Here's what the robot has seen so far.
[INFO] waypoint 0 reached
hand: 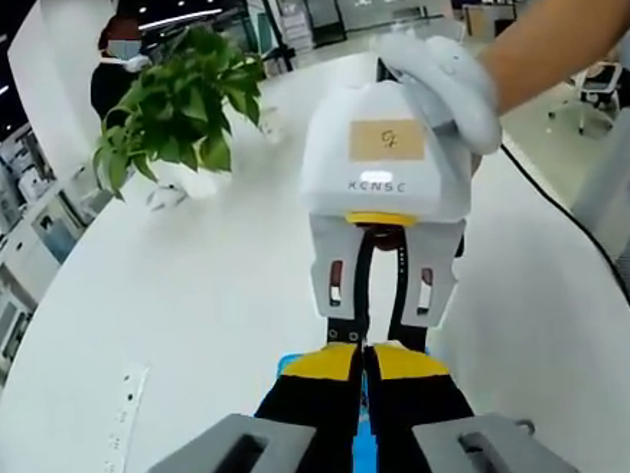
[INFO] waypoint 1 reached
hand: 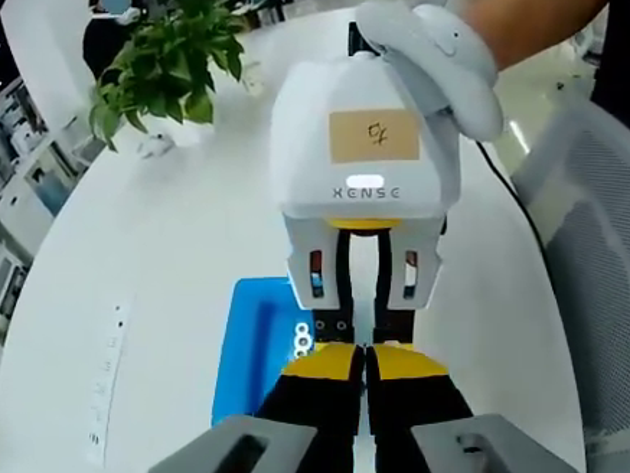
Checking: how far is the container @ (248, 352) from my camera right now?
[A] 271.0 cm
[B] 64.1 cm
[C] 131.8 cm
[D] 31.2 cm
[D]
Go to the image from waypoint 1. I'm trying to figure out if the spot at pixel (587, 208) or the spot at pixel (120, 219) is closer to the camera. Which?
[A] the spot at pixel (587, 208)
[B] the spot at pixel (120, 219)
[A]
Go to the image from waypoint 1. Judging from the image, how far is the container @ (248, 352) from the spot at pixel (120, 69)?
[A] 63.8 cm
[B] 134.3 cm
[A]
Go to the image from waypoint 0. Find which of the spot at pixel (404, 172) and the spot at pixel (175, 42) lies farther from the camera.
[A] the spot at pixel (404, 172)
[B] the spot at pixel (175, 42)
[B]
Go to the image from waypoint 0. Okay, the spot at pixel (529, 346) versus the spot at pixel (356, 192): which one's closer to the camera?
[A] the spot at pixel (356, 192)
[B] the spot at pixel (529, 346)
[A]
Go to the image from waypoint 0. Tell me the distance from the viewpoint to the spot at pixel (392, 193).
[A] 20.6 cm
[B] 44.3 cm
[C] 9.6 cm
[C]
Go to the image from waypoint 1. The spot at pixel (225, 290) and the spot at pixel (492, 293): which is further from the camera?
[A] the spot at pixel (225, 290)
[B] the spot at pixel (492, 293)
[A]
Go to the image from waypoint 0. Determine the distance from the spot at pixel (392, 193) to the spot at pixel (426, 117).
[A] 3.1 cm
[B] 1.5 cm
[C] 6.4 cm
[A]
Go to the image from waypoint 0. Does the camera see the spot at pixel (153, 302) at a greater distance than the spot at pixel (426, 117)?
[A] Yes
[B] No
[A]
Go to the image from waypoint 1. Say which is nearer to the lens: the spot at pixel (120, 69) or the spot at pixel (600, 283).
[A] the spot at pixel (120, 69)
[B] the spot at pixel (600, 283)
[B]
